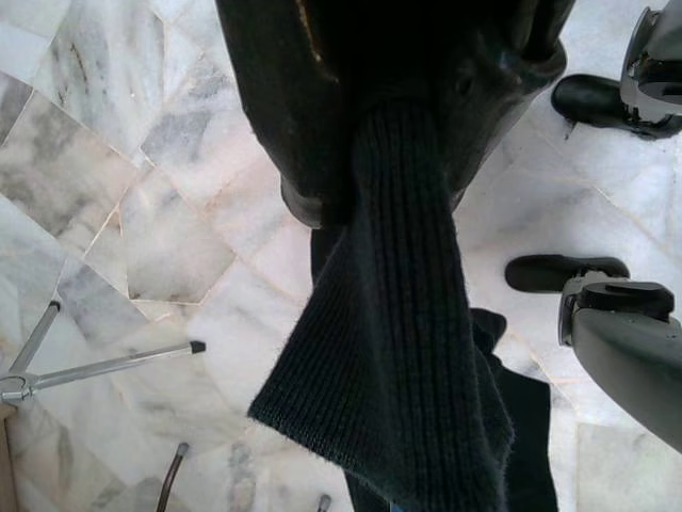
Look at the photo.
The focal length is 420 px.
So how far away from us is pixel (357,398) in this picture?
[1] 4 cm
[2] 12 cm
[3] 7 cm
[3]
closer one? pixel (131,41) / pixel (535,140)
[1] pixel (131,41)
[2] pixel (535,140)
[2]
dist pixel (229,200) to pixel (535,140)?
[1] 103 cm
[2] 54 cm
[2]
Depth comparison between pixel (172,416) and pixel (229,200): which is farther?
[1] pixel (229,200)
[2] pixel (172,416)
[2]
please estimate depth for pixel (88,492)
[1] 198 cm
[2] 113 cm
[2]
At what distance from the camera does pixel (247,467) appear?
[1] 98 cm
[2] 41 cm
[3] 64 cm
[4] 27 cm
[1]
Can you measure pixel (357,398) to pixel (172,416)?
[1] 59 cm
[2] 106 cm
[2]
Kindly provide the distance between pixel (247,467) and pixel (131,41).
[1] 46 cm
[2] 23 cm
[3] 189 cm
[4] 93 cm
[4]
